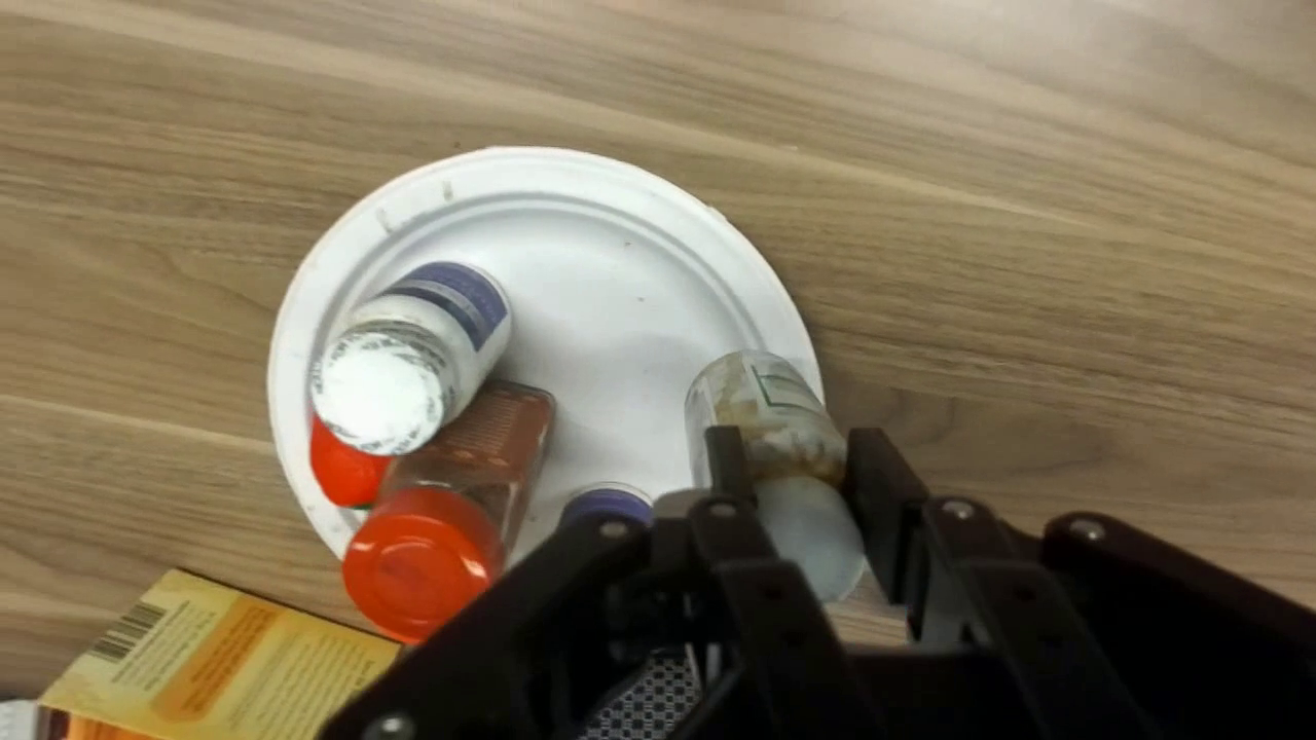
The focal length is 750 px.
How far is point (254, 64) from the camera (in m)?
0.270
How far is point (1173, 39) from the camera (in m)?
0.256
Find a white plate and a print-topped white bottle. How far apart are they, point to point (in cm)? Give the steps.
White plate: pixel (646, 291), depth ≈ 29.2 cm
Print-topped white bottle: pixel (399, 371), depth ≈ 21.8 cm
Offset in the image plane ≈ 7.7 cm
Depth offset = 29.2 - 21.8 = 7.4 cm
Distance = √(offset in the image plane² + depth offset²) = √(7.7² + 7.4²) = 10.7 cm
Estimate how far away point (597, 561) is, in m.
0.111
